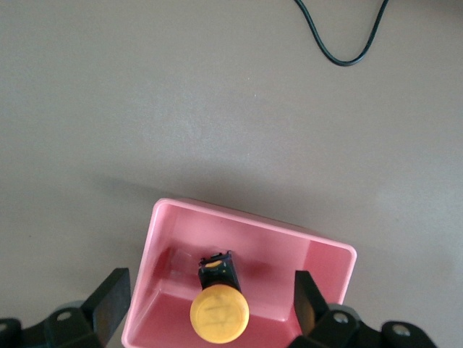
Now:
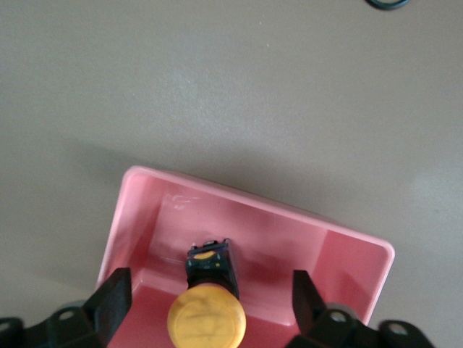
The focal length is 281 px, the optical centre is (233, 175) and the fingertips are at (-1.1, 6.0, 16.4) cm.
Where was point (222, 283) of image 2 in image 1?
[229, 284]
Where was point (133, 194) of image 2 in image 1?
[159, 220]
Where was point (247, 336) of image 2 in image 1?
[249, 327]
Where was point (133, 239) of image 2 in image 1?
[157, 255]
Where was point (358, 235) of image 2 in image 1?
[334, 243]
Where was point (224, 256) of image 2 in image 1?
[229, 264]
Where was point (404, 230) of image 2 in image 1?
[372, 237]
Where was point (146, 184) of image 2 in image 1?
[167, 211]
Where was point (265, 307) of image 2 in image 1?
[262, 306]
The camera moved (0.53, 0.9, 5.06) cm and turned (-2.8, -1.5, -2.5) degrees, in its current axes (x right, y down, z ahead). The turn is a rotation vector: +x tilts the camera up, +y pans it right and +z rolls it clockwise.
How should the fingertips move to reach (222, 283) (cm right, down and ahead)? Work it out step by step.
Match in image 1: (229, 284)
Lens distortion: small
Corrected for the turn = (229, 284) rotated by (2.8, 1.5, 2.5) degrees = (232, 268)
Parallax in y = 268 - 283 = -15 px
Pixels from centre = 268 - 175 = 93 px
Depth = (focal length * move down - pixels from centre * move ahead) / parallax = (281 * 0.9 - 93 * 5.06) / (-15) = (252.9 - 470.58) / (-15) = -217.68 / (-15) = 14.5 cm
Right of the camera = (x - centre x) * depth / focal length = (222 - 233) * 14.5 / 281 = -0.6 cm
Down from the camera = (y - centre y) * depth / focal length = (283 - 175) * 14.5 / 281 = 5.6 cm
Offset = (right, down, depth) - fingertips = (-0.6, 5.6, 14.5) - (-1.1, 6.0, 16.4) = (0.5, -0.4, -1.9) cm
Would closing now pinch that exact spot? yes
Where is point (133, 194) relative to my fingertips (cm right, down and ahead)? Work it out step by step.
Match in image 1: (159, 220)
Lens distortion: small
Corrected for the turn = (159, 220) rotated by (2.8, 1.5, 2.5) degrees = (166, 203)
Parallax in x = 166 - 133 = 33 px
Pixels from centre = 166 - 233 = -67 px
Depth = (focal length * move right - pixels from centre * move ahead) / parallax = (281 * 0.53 - (-67) * 5.06) / 33 = (148.93 - (-339.02)) / 33 = 487.95 / 33 = 14.8 cm
Right of the camera = (x - centre x) * depth / focal length = (133 - 233) * 14.8 / 281 = -5.3 cm
Down from the camera = (y - centre y) * depth / focal length = (194 - 175) * 14.8 / 281 = 1.0 cm
Offset = (right, down, depth) - fingertips = (-5.3, 1.0, 14.8) - (-1.1, 6.0, 16.4) = (-4.2, -5.0, -1.6) cm
Would closing now pinch that exact spot? no
